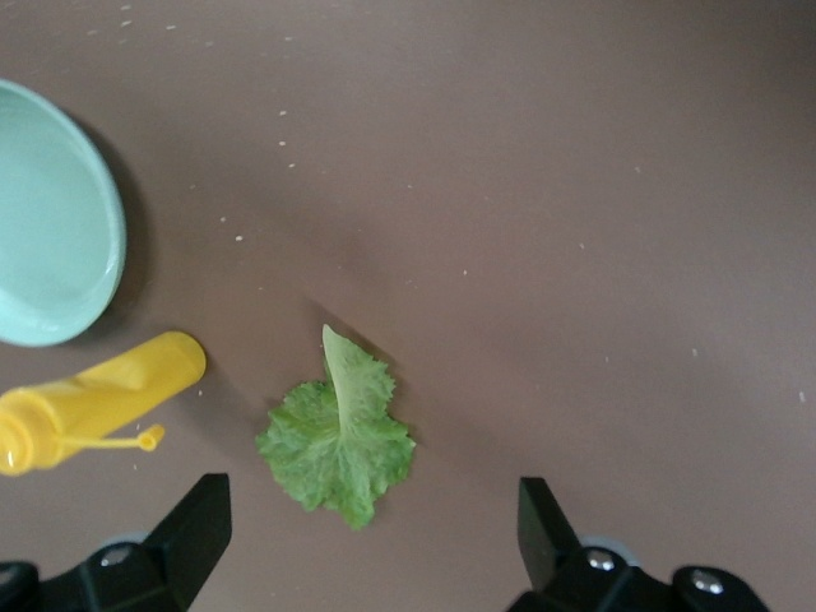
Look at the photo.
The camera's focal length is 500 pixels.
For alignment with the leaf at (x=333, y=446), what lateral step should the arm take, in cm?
The lateral offset of the leaf at (x=333, y=446) from the gripper fingertips is 4.6 centimetres left.
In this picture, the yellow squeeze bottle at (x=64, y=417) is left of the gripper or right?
To reach the yellow squeeze bottle at (x=64, y=417), the hand has to go left.
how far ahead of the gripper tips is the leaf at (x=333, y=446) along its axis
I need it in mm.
Looking down the gripper's axis, the fingertips are behind the leaf at (x=333, y=446) by 204 millimetres.
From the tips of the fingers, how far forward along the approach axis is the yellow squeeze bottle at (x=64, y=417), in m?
In the gripper's forward direction, the gap from the tips to the yellow squeeze bottle at (x=64, y=417) measures 0.093 metres.
